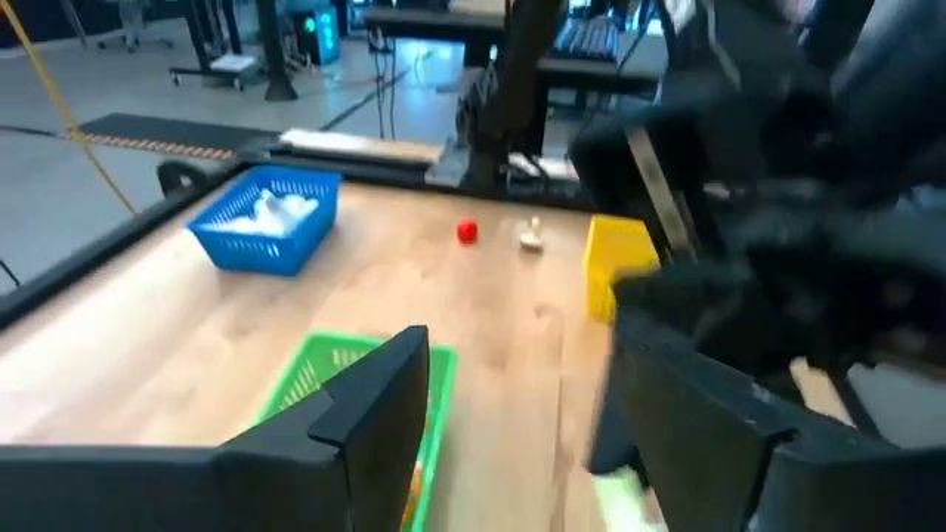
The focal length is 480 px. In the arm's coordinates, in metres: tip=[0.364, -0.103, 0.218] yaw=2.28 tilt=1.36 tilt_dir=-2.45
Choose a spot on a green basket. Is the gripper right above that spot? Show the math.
Green basket: pixel (330, 352)
Where the gripper would land: below the image
Error right in the image ≈ -0.107 m
Error up in the image ≈ 0.187 m
Image right, in the arm's axes = (cos(yaw), sin(yaw)) = (cos(2.28), sin(2.28)) = (-0.651, 0.759)
Image up, in the arm's axes = (-sin(yaw), cos(yaw)) = (-0.759, -0.651)
Move = error right × image right + error up × image up = -0.107 × (-0.651, 0.759) + 0.187 × (-0.759, -0.651) = (-0.072, -0.203) m
Target = tip + move = (0.364, -0.103) + (-0.072, -0.203) = (0.292, -0.306) m
Length of the move = √((-0.072)² + (-0.203)²) = 0.215 m
Lined up (within 0.02 m)? 0.215 ≥ 0.02, so no
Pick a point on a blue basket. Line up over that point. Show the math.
Blue basket: pixel (260, 253)
Where the gripper would land: below the image
Error right in the image ≈ -0.216 m
Error up in the image ≈ 0.336 m
Image right, in the arm's axes = (cos(yaw), sin(yaw)) = (cos(2.28), sin(2.28)) = (-0.651, 0.759)
Image up, in the arm's axes = (-sin(yaw), cos(yaw)) = (-0.759, -0.651)
Move = error right × image right + error up × image up = -0.216 × (-0.651, 0.759) + 0.336 × (-0.759, -0.651) = (-0.114, -0.383) m
Target = tip + move = (0.364, -0.103) + (-0.114, -0.383) = (0.250, -0.486) m
Length of the move = √((-0.114)² + (-0.383)²) = 0.400 m
Lined up already (within 0.02 m)? 0.400 ≥ 0.02, so no
